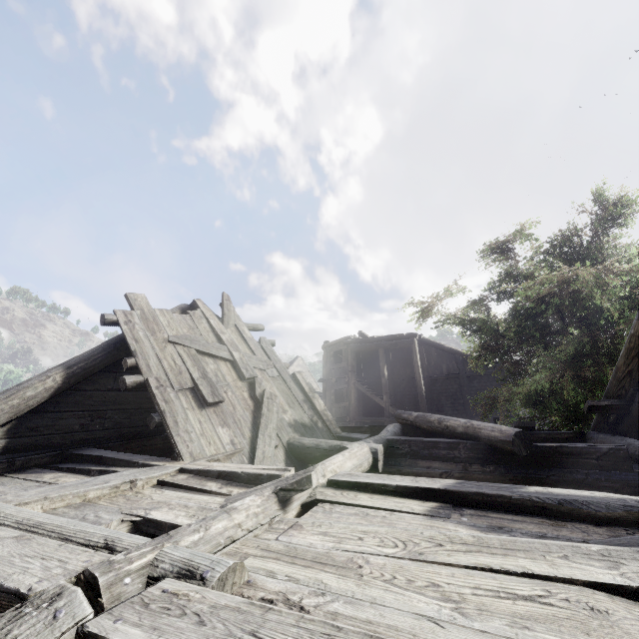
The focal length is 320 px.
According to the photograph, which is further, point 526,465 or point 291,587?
point 526,465

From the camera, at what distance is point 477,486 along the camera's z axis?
120 inches

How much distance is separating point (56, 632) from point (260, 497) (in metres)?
1.54

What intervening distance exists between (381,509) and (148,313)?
5.70 metres

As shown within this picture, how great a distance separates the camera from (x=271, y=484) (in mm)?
3084

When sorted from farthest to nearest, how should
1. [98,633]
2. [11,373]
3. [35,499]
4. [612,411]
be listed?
[11,373], [612,411], [35,499], [98,633]

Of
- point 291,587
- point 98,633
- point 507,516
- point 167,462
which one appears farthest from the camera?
point 167,462

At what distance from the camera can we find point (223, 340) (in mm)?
7199

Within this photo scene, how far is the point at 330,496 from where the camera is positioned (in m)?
3.02

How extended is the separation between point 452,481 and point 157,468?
3574mm

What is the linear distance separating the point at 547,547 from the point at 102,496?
12.9 feet

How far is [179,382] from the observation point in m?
5.57

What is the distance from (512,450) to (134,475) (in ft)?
19.4

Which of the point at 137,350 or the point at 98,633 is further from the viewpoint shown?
the point at 137,350

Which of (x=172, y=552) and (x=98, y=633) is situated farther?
(x=172, y=552)

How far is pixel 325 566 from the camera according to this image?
72.0 inches

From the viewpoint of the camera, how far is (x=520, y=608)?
1.47 metres

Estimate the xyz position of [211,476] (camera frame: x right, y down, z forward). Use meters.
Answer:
(-1.35, 1.97, 3.99)

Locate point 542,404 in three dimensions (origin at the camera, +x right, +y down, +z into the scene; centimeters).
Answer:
(670, 256, 959)

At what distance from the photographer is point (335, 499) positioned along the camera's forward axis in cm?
294

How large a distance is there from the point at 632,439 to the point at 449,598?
6.99 meters

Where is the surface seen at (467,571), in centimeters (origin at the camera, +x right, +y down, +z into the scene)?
(80, 137, 173)

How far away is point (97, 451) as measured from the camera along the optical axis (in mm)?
5137
